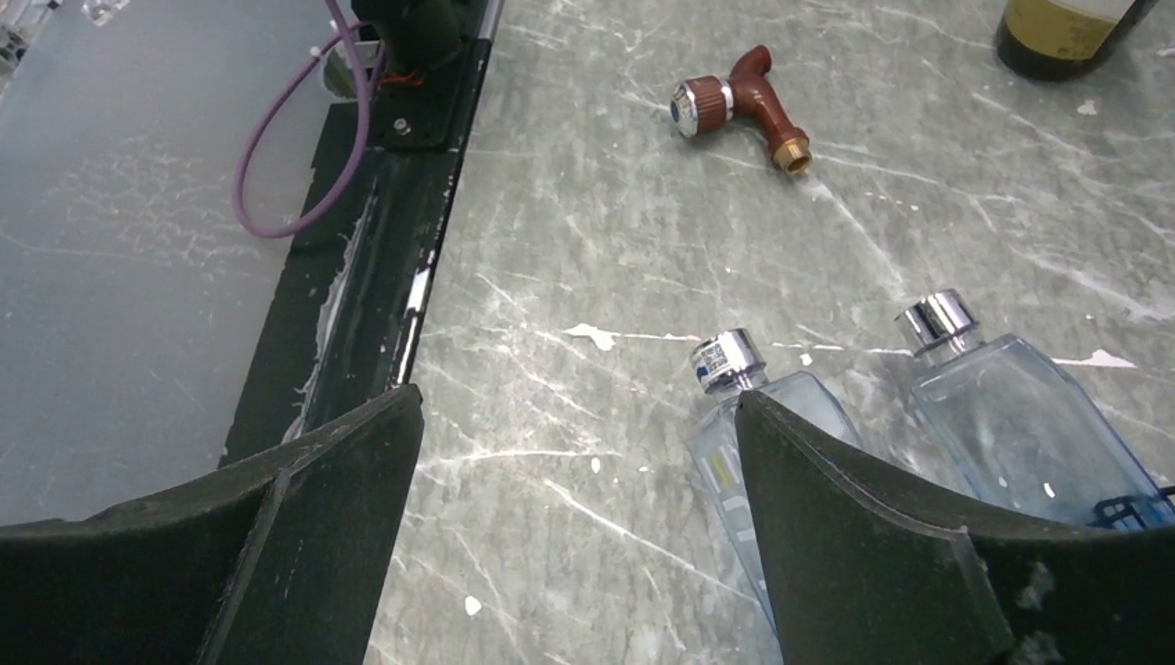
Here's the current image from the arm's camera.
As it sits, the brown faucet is 3.6 cm tall.
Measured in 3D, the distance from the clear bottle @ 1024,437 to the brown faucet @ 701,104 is 27.3 cm.
